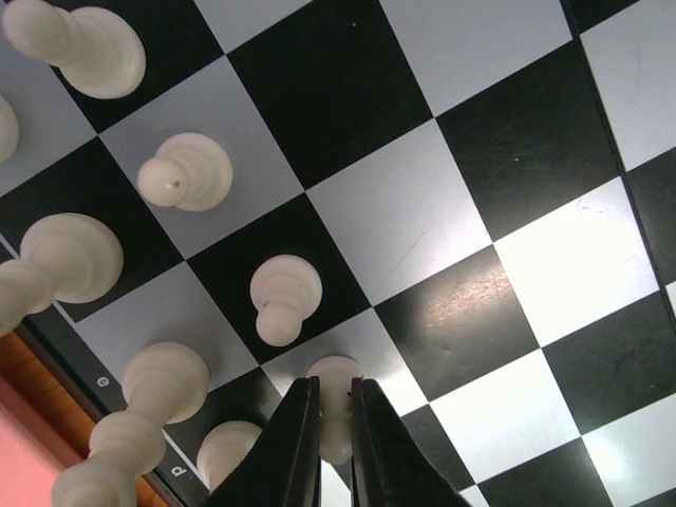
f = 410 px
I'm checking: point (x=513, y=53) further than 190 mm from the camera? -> Nope.
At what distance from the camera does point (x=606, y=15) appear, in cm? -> 8.2
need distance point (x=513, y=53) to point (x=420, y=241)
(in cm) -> 4.3
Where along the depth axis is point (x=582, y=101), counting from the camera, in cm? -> 8.7
